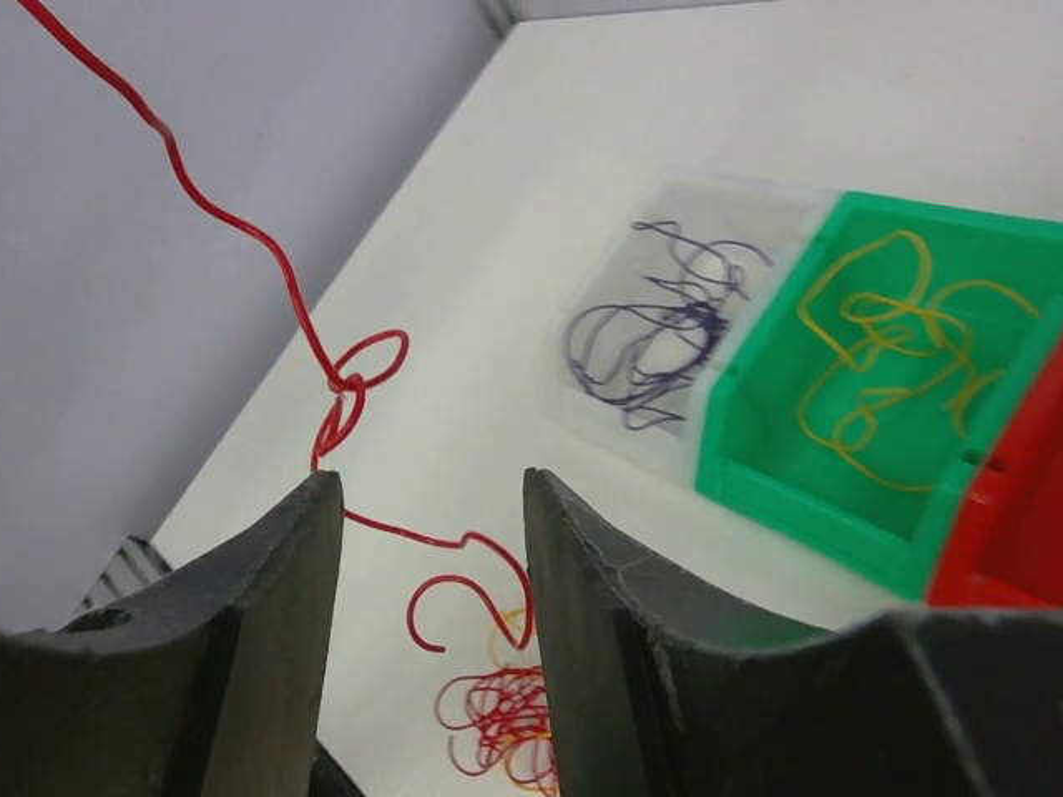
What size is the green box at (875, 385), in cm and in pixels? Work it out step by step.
Physical span: about 18.2 cm
Endpoints: (792, 535), (973, 210)
Span in pixels = sqrt((973 - 792)^2 + (535 - 210)^2) = 372 px
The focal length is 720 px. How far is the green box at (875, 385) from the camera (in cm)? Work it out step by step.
Depth = focal length * physical span / span in pixels = 720 * 18.2 / 372 = 35.2 cm
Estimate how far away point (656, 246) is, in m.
0.488
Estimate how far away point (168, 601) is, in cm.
8.0
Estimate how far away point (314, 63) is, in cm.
72.5
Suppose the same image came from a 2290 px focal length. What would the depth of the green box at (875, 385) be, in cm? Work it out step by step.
Depth = focal length * physical span / span in pixels = 2290 * 18.2 / 372 = 112.0 cm
